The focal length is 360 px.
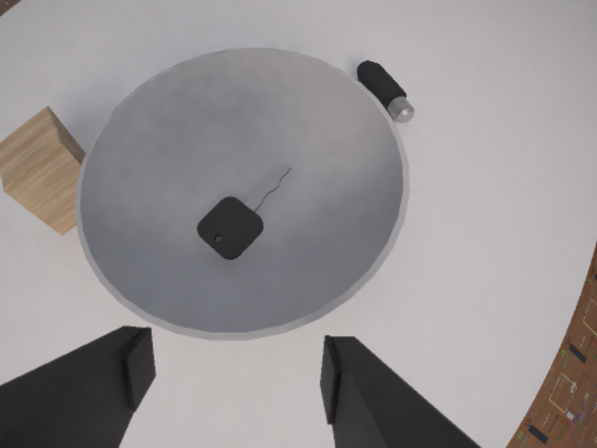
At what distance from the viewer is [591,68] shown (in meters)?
0.26

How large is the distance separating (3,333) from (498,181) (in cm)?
31.8

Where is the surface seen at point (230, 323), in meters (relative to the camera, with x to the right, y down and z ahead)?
(-0.027, 0.039, 0.136)

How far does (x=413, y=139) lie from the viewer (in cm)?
21.2

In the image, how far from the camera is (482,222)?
0.623 feet

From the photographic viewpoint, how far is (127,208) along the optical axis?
17.0cm

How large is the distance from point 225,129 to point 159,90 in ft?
0.15

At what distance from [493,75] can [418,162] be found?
122 mm

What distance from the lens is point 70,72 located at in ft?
0.80

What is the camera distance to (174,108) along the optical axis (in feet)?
0.63

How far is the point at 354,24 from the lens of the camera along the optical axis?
0.26m

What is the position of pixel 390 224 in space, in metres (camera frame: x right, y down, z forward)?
(0.038, 0.000, 0.147)

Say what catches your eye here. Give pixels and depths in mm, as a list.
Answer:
- bowl (232, 151): 202 mm
- key (237, 220): 181 mm
- block (43, 170): 141 mm
- plug (385, 90): 206 mm

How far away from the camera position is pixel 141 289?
0.14 m

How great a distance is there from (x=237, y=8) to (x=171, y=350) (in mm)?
273
